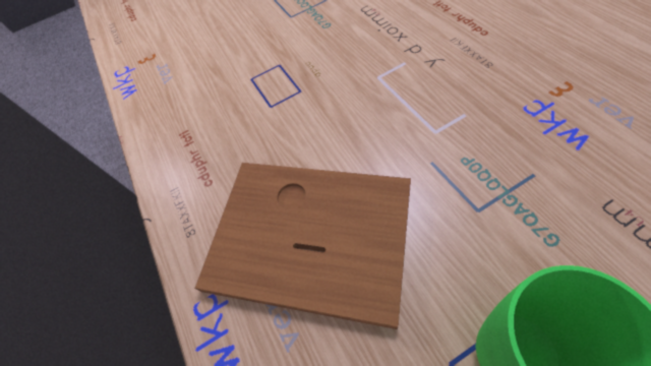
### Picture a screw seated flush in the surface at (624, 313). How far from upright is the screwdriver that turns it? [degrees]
88 degrees

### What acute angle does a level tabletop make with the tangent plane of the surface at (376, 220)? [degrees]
0 degrees

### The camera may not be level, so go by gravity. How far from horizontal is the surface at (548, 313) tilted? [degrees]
84 degrees

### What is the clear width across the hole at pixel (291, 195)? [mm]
25 mm

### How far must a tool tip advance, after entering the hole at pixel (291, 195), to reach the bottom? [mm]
4 mm

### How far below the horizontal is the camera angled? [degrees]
59 degrees

